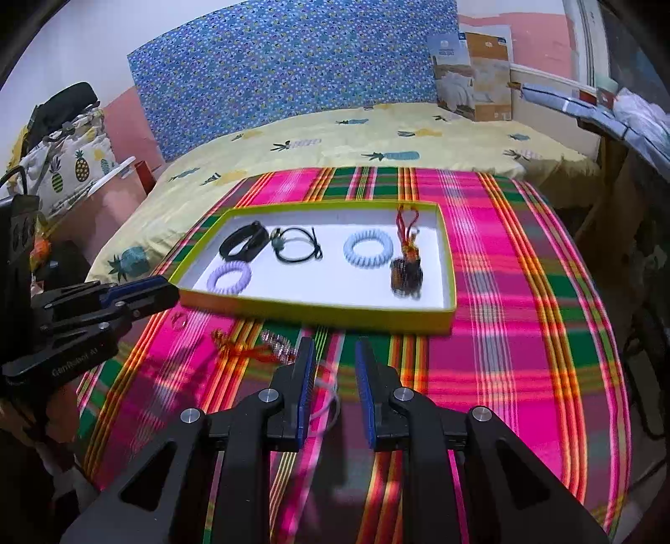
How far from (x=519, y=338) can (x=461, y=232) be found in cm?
14.7

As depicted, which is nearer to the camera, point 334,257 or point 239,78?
point 334,257

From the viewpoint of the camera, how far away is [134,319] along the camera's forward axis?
0.419 ft

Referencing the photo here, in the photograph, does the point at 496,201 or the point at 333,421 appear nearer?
the point at 333,421

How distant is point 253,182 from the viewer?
0.466 metres

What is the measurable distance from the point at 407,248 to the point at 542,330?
15.7cm

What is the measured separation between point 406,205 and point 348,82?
133.1 centimetres

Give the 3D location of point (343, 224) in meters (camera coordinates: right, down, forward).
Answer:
(0.012, -0.068, 0.310)

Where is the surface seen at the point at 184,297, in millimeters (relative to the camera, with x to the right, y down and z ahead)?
(-157, 18, 240)

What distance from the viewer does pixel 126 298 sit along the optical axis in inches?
5.05

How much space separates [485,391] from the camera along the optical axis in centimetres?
15.0

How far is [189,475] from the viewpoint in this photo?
1.69 inches

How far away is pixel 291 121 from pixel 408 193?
113.4 centimetres

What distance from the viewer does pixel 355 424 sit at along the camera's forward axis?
15.5cm

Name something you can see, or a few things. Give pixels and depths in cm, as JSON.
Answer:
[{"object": "bench", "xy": [524, 293], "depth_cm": 19.9}]

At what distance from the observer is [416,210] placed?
0.270 metres

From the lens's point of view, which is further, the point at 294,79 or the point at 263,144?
the point at 294,79

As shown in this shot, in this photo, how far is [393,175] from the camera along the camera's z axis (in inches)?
15.54
